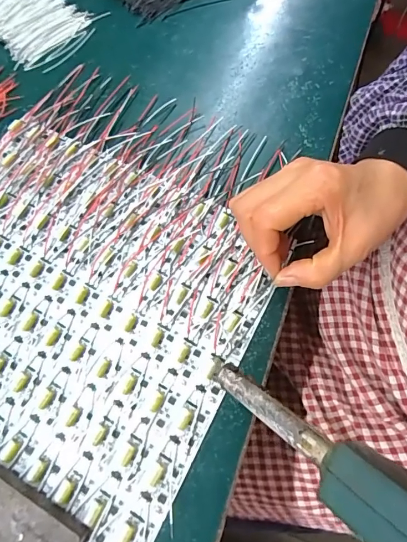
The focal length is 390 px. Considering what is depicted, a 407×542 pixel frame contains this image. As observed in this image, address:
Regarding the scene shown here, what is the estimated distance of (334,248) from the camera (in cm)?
25.1

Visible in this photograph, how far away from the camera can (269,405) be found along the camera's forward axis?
21.9 cm

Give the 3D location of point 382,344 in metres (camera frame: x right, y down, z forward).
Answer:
(0.149, 0.059, 0.332)

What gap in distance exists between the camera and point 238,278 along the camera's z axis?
0.30 meters

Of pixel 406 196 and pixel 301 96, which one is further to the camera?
pixel 301 96

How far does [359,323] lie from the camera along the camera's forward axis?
353mm

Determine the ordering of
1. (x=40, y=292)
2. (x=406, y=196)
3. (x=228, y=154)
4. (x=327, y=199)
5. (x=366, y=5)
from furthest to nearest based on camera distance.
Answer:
(x=366, y=5) > (x=228, y=154) > (x=40, y=292) > (x=406, y=196) > (x=327, y=199)

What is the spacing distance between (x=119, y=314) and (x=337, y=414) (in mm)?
212

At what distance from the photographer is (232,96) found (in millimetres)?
362

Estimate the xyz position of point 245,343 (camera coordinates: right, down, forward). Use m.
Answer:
(0.031, 0.050, 0.289)

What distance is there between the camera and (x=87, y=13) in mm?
418

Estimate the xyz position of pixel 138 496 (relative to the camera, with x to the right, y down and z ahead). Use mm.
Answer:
(-39, 136, 261)

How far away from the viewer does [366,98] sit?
324 millimetres

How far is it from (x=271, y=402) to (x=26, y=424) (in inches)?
6.63

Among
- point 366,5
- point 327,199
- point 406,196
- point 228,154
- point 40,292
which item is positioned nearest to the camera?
point 327,199

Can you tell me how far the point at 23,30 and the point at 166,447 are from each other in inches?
17.44

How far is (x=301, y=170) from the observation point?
0.24 metres

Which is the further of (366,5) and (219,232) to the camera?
(366,5)

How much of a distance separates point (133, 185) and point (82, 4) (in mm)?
263

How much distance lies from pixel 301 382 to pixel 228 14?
39.4 cm

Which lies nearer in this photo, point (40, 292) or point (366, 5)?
point (40, 292)

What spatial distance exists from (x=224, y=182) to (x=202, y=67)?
5.74 inches

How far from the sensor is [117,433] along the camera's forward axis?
273 millimetres
